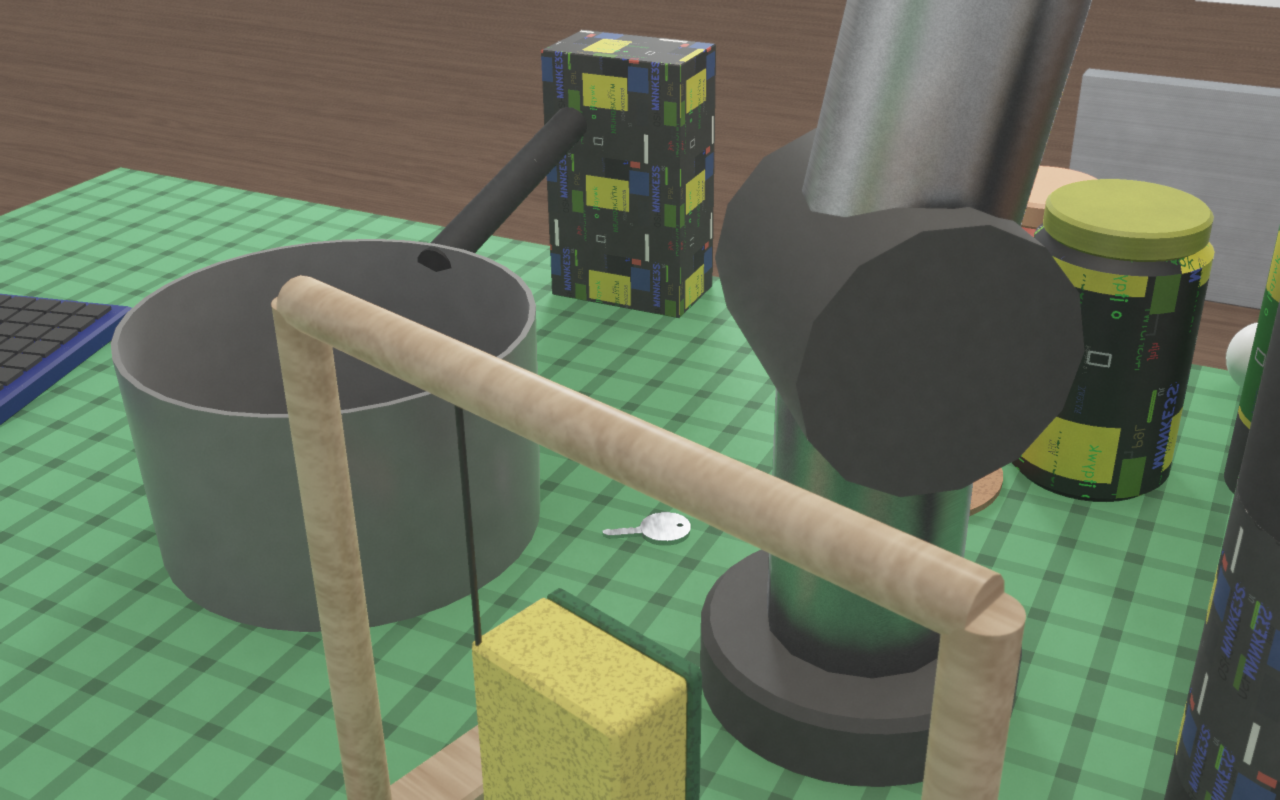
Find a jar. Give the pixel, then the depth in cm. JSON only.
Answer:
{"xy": [1128, 334], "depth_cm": 66.8}

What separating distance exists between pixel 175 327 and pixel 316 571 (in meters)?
0.307

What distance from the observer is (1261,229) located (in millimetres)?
2460

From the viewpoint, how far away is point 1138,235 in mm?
648

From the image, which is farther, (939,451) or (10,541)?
(10,541)

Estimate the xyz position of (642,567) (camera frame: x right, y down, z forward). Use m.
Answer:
(0.001, 0.082, 0.674)

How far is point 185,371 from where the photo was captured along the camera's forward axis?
0.718m

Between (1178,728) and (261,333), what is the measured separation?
1.636 ft

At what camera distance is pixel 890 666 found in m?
0.545

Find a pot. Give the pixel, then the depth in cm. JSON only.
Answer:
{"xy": [392, 447], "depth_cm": 59.4}

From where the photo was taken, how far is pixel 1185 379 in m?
0.697

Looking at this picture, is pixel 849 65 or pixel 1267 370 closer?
pixel 1267 370

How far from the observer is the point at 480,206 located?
30.39 inches

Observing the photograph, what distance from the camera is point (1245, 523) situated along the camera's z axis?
43.3 cm

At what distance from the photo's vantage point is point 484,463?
24.90 inches

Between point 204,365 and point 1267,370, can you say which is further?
point 204,365

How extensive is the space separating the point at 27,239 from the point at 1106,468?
817 mm

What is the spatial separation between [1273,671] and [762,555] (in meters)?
0.239

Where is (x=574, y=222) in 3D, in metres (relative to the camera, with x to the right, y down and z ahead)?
(-0.044, -0.120, 0.927)
